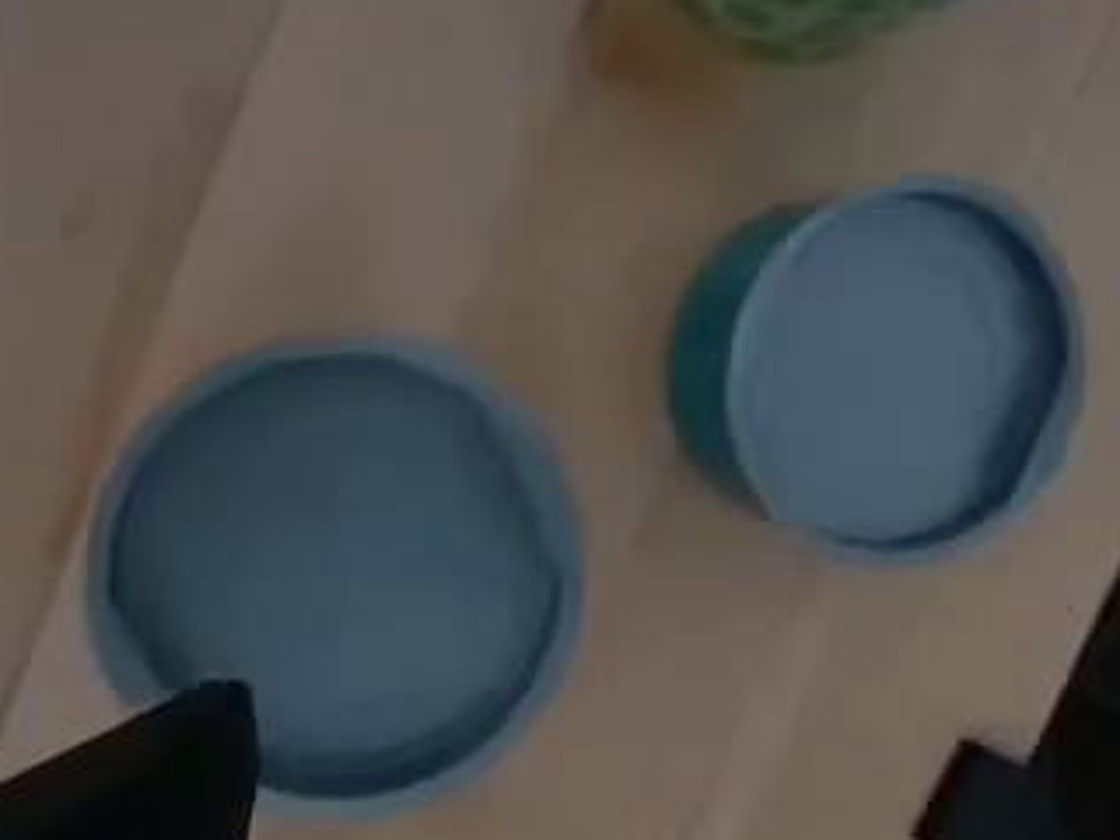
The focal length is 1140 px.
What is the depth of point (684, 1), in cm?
19.8
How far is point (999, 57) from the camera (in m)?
0.217
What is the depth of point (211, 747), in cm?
9.3
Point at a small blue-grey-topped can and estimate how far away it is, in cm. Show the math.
Position in the image: (880, 348)
Edges: (840, 201), (918, 557)
Span in pixels = √((918 − 840)² + (557 − 201)²) = 364 px
Physical span ≈ 6.3 cm
Distance from the camera = focal length × physical span / span in pixels = 1140 × 6.3 / 364 = 19.7 cm
